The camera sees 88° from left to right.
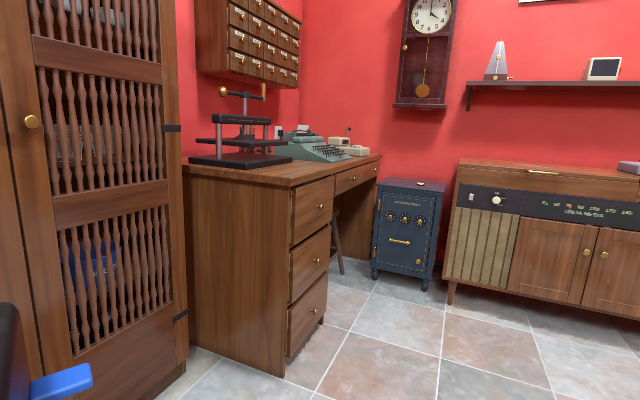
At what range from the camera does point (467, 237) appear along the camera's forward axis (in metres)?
1.661

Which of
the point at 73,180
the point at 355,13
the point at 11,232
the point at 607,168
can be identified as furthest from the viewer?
the point at 355,13

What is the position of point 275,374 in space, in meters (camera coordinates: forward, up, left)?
(1.227, -0.651, 0.166)

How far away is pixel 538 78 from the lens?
1.807 m

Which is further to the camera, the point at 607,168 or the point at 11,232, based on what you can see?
the point at 607,168

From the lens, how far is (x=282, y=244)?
1107mm

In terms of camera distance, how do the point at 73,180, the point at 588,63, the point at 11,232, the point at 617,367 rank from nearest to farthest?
the point at 11,232 → the point at 73,180 → the point at 617,367 → the point at 588,63

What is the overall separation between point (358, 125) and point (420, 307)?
1.218 metres

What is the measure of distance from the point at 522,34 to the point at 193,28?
5.585 feet

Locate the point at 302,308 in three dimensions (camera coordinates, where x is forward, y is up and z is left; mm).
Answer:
(1257, -415, 67)

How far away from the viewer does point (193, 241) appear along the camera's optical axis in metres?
1.265

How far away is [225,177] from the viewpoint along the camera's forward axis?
3.686ft

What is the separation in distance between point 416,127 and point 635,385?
1.567m

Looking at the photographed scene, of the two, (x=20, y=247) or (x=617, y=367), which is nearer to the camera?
(x=20, y=247)

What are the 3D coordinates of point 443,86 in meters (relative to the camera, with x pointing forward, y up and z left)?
(1.866, 0.644, -0.700)

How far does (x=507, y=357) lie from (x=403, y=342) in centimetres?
43.5

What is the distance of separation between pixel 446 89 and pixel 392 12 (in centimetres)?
60.6

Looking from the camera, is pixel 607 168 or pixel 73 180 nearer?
pixel 73 180

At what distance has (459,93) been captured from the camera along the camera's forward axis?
6.464ft

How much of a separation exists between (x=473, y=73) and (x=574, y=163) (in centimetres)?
74.7

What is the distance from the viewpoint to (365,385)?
3.973ft

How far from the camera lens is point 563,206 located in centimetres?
147.8

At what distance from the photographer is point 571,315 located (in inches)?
69.58
